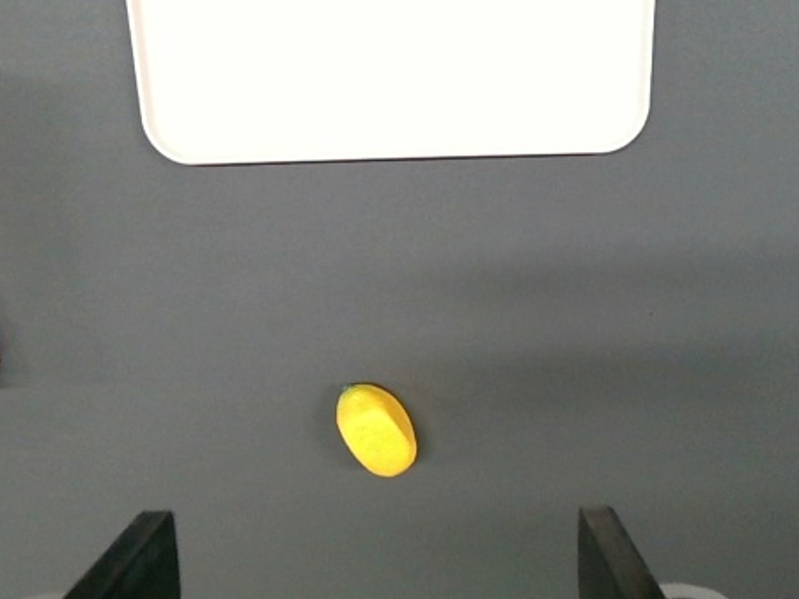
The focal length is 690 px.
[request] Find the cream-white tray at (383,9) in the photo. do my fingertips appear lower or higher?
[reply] lower
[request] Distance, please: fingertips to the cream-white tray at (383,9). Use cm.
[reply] 41.9
